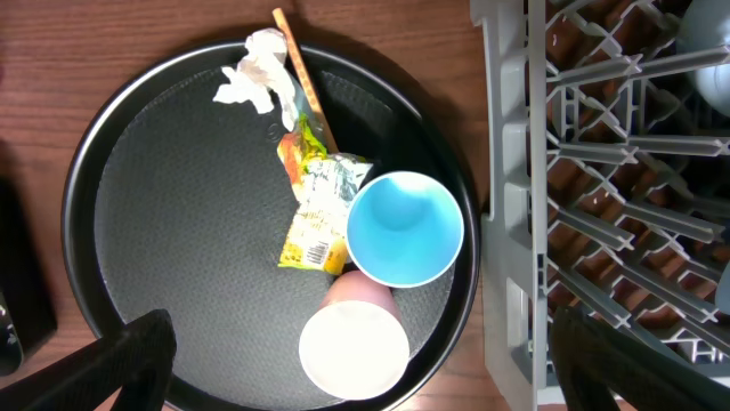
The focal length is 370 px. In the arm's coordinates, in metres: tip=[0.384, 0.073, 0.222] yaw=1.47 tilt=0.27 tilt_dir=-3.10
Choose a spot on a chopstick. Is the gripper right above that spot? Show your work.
Chopstick: at (285, 23)
Spot straight below the gripper: (372, 204)
Gap right in the picture ≈ -0.065 m
Gap up in the picture ≈ 0.135 m
Picture right, in the arm's axes = (cos(yaw), sin(yaw)) = (cos(1.47), sin(1.47)) = (0.101, 0.995)
Picture up, in the arm's axes = (-sin(yaw), cos(yaw)) = (-0.995, 0.101)
Move = gap right × picture right + gap up × picture up = -0.065 × (0.101, 0.995) + 0.135 × (-0.995, 0.101) = (-0.141, -0.051) m
New position = tip + move = (0.384, 0.073) + (-0.141, -0.051) = (0.243, 0.022) m
Length of the move = √((-0.141)² + (-0.051)²) = 0.150 m
Lined up (within 0.02 m)? 0.150 ≥ 0.02, so no
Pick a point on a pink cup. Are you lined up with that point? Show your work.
Pink cup: at (354, 340)
Spot straight below the gripper: (372, 204)
Gap right in the picture ≈ -0.011 m
Gap up in the picture ≈ -0.087 m
Picture right, in the arm's axes = (cos(yaw), sin(yaw)) = (cos(1.47), sin(1.47)) = (0.101, 0.995)
Picture up, in the arm's axes = (-sin(yaw), cos(yaw)) = (-0.995, 0.101)
Move = gap right × picture right + gap up × picture up = -0.011 × (0.101, 0.995) + (-0.087) × (-0.995, 0.101) = (0.085, -0.020) m
New position = tip + move = (0.384, 0.073) + (0.085, -0.020) = (0.469, 0.053) m
Length of the move = √(0.085² + (-0.020)²) = 0.087 m
Lined up (within 0.02 m)? 0.087 ≥ 0.02, so no
